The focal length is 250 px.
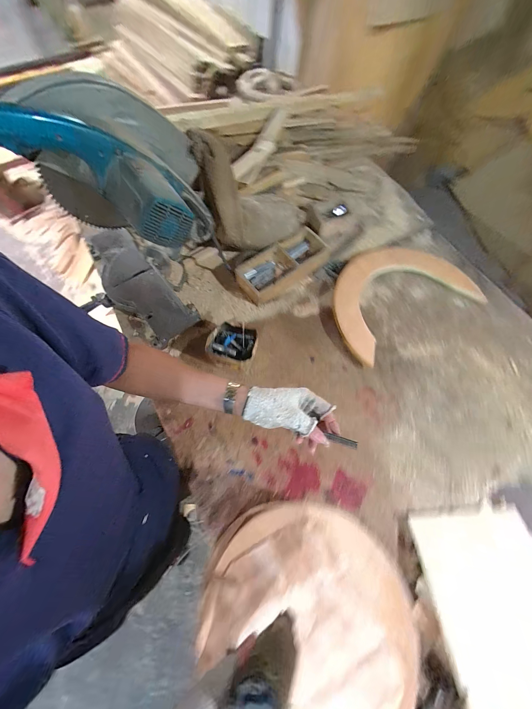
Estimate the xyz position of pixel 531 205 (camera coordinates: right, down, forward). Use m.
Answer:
(1.095, -0.612, 1.031)

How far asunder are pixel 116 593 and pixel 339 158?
4.192ft

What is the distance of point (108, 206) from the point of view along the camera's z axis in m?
0.53

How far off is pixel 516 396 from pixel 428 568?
0.48 metres

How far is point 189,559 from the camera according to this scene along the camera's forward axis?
3.611 feet

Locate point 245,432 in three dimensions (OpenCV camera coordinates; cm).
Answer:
(-5.3, 19.7, 63.2)

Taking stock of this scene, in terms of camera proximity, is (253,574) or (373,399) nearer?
(253,574)

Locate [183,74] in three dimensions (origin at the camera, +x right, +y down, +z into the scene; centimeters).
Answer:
(-62.6, -213.2, 190.7)

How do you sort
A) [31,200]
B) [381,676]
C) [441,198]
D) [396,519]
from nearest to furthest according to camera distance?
[381,676] → [396,519] → [441,198] → [31,200]

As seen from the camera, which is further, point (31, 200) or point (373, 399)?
point (31, 200)

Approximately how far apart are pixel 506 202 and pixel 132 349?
1556 millimetres

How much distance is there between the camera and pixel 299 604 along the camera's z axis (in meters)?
0.39

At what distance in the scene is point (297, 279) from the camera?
0.80 meters

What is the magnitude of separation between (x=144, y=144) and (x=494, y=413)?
1020mm

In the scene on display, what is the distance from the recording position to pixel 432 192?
3.784ft

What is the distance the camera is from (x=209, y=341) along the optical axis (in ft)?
2.13

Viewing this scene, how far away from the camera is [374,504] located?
0.57 meters

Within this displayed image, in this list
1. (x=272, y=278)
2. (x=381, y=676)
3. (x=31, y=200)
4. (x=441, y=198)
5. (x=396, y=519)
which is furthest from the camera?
(x=31, y=200)

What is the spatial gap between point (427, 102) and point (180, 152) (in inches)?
34.52

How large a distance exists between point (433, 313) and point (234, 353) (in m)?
0.59

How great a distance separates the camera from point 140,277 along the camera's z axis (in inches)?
28.48

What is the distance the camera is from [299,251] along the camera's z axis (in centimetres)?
79.7

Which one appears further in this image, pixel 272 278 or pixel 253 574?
pixel 272 278
